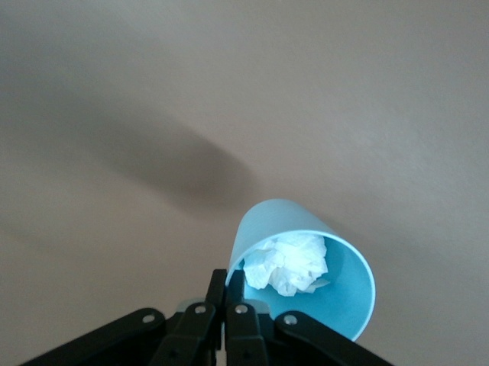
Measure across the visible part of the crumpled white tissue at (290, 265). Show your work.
True span: about 5.0 cm
Edge pixels: (244, 265), (326, 265)
Span in pixels = 326 - 244 = 82 px
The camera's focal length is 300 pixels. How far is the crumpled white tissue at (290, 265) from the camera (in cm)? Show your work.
Depth = focal length * true span / span in pixels = 300 * 5.0 / 82 = 18.3 cm
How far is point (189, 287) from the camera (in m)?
0.343
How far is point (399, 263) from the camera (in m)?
0.334
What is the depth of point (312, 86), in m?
0.280
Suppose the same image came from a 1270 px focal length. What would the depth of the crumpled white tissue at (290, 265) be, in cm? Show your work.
Depth = focal length * true span / span in pixels = 1270 * 5.0 / 82 = 77.4 cm
